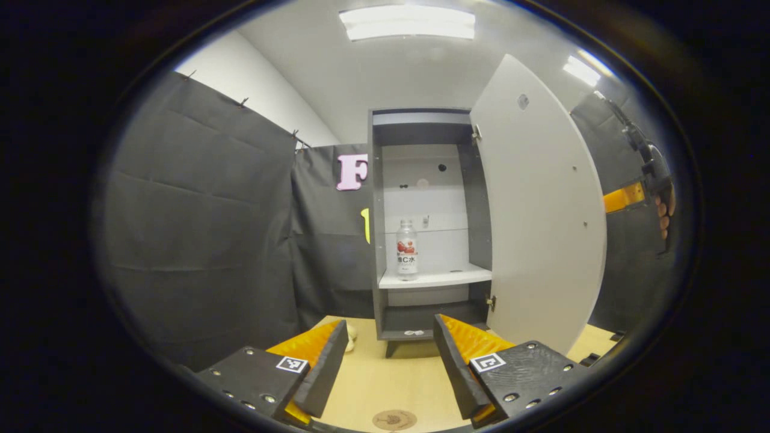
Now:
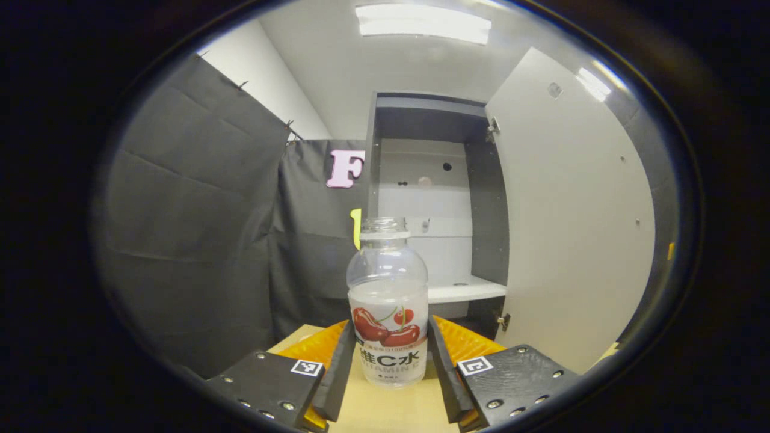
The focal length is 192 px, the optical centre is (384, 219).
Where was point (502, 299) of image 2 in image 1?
[489, 283]
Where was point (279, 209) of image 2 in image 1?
[296, 214]
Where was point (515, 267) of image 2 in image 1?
[498, 257]
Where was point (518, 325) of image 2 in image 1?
[505, 306]
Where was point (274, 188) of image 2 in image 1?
[289, 195]
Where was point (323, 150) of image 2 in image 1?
[330, 156]
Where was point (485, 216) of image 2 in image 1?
[476, 212]
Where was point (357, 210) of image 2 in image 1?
[366, 210]
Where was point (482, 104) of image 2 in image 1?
[467, 112]
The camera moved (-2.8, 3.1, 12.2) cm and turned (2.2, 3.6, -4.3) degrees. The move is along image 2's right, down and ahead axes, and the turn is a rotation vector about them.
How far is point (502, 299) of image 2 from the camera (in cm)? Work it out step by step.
Match in image 1: (489, 283)
Lens distortion: too large to triangulate
Depth ≈ 39.3 cm
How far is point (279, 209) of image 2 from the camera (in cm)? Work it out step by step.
Match in image 1: (296, 214)
Lens distortion: too large to triangulate
Depth ≈ 110.1 cm
